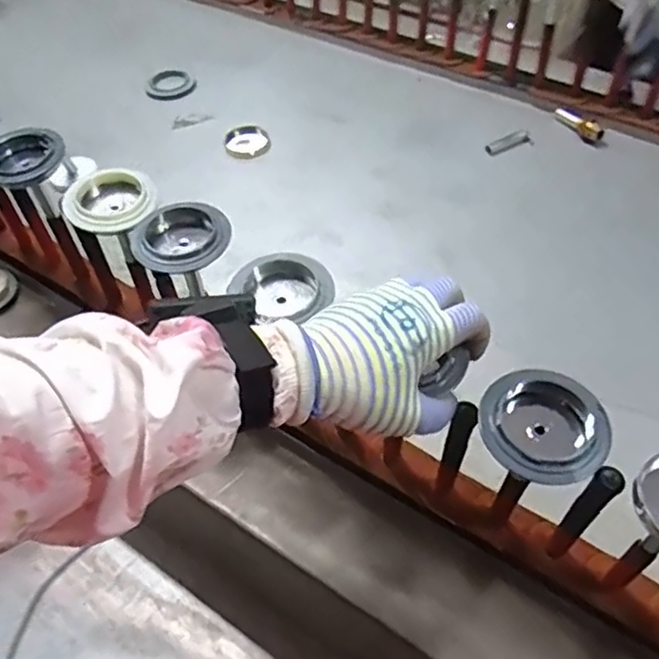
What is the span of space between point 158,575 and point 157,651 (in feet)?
0.253

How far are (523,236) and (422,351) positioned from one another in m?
0.520

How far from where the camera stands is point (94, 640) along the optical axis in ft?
2.196

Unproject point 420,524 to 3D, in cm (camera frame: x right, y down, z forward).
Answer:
(8.0, 17.1, 55.3)

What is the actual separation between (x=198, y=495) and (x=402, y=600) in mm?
201

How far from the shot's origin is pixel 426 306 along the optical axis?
0.412 metres

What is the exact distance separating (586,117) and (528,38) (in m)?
0.152

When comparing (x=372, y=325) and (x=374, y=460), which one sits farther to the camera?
(x=374, y=460)

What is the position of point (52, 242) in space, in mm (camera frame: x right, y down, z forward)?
(-310, -97, 706)

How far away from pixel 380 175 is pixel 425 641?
58.3cm

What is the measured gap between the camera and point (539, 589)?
1.666ft

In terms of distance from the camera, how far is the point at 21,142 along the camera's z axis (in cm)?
61.6

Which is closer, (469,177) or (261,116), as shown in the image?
(469,177)

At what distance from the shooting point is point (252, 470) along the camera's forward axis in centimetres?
59.3

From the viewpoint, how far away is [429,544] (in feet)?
1.798

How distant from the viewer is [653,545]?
0.424 meters

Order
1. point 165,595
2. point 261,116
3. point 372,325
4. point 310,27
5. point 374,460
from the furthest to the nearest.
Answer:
point 310,27
point 261,116
point 165,595
point 374,460
point 372,325

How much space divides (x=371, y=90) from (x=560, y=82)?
27.2 centimetres

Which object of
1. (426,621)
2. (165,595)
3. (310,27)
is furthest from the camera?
(310,27)

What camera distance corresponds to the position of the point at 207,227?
1.761ft

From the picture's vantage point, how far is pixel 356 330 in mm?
396

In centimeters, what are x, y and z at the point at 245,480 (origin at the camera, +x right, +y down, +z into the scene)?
(-7.8, 14.1, 58.8)
